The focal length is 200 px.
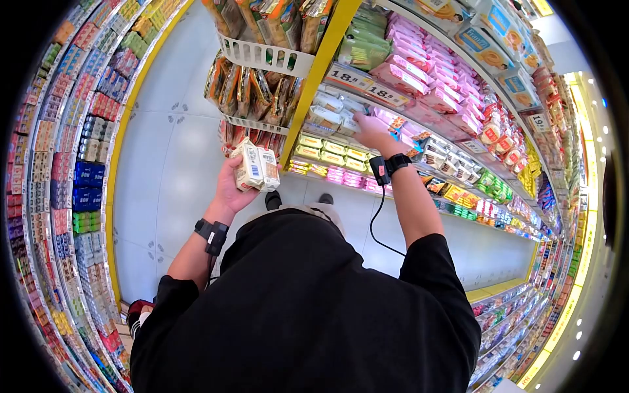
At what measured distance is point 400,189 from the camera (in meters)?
0.433

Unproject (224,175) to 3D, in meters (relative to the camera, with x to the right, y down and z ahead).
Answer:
(-0.192, -0.057, 0.408)

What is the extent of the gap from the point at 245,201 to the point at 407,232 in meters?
0.383

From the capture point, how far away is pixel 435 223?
375 mm

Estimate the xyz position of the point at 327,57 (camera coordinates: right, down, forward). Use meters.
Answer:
(0.029, -0.274, 0.311)

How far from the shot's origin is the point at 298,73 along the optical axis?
1.267 feet

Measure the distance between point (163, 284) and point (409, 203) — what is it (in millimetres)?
542

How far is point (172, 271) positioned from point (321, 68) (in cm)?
52.5

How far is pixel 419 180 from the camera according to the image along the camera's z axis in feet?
1.382

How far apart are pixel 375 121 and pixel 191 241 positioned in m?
0.548

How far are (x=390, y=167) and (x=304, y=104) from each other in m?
0.270

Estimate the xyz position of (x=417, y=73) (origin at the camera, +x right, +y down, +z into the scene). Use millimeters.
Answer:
(214, -260, 304)

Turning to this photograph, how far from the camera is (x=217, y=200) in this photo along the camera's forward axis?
416 millimetres

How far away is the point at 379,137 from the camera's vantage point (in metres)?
0.480

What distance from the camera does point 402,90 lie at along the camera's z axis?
0.342 metres

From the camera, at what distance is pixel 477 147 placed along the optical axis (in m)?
0.441

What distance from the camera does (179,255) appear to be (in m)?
0.362

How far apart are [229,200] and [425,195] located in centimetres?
44.1
